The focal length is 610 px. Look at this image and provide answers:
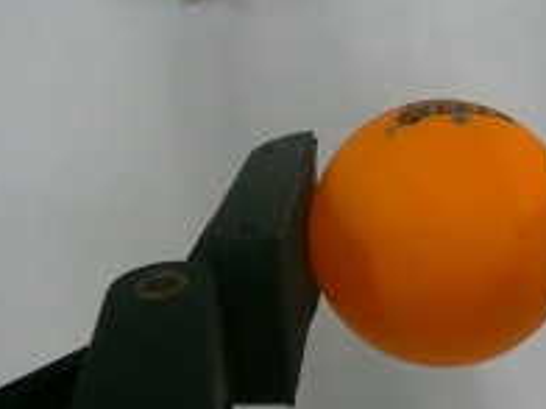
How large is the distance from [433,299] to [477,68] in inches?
5.30

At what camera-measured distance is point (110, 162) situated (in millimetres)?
230

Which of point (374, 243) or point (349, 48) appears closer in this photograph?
point (374, 243)

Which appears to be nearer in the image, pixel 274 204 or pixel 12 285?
pixel 274 204

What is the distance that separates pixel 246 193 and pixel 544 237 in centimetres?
4.4

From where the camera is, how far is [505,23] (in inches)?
7.64

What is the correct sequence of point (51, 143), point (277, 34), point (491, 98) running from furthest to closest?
1. point (51, 143)
2. point (277, 34)
3. point (491, 98)

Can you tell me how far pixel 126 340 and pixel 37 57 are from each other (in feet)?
0.652

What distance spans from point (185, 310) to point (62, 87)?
0.186 metres

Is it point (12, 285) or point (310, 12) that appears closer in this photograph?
point (310, 12)

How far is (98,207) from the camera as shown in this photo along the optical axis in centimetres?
23.0

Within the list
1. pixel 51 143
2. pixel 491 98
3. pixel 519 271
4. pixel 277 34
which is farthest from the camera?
pixel 51 143

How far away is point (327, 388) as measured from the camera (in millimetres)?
203

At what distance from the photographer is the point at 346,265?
0.091 meters

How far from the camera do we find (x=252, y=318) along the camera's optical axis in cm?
8.1

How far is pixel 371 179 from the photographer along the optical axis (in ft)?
0.293

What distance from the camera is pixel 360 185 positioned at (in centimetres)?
9.0

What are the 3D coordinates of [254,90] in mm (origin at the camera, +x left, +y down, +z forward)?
(5, -40, 217)

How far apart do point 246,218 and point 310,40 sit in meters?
0.144

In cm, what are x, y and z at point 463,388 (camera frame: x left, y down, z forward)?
(-6.2, 6.0, 19.0)

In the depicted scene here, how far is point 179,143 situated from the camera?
22.4cm

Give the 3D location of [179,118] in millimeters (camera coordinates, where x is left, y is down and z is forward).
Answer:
(32, -31, 224)
